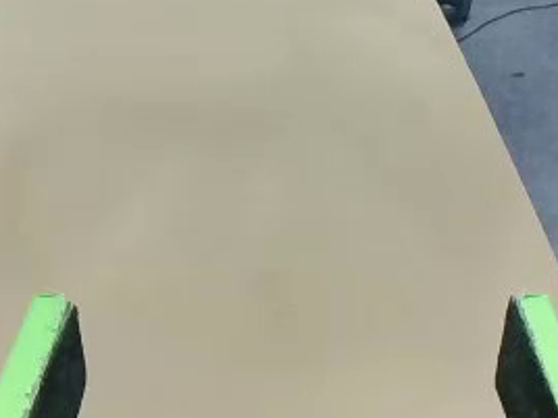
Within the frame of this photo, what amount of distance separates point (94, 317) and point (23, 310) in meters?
0.07

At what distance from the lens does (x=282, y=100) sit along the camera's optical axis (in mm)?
862

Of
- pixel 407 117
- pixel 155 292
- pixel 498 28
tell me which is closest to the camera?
pixel 155 292

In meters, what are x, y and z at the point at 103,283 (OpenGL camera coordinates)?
(-0.171, -0.075, -0.726)

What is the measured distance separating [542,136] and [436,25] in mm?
1187

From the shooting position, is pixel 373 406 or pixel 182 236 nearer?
pixel 373 406

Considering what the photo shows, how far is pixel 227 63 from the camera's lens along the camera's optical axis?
88.6cm

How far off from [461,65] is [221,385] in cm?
49.7

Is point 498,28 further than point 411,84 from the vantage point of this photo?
Yes

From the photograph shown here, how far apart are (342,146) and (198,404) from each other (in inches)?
12.95

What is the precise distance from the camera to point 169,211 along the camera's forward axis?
775 mm

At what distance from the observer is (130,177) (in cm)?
79.3

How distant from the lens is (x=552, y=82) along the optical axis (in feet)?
6.94

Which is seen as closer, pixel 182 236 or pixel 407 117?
pixel 182 236

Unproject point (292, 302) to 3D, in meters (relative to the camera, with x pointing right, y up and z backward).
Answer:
(0.013, -0.092, -0.734)

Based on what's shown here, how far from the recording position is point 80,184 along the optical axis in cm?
78.4

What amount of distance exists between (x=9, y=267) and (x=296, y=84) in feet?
1.27

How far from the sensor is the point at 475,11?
2246 millimetres

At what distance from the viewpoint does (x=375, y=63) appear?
90.5 cm

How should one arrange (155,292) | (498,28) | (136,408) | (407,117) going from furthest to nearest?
(498,28)
(407,117)
(155,292)
(136,408)

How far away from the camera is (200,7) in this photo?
0.93 metres

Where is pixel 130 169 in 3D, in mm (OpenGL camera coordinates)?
(-159, 41, -797)

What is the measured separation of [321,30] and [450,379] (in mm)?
460
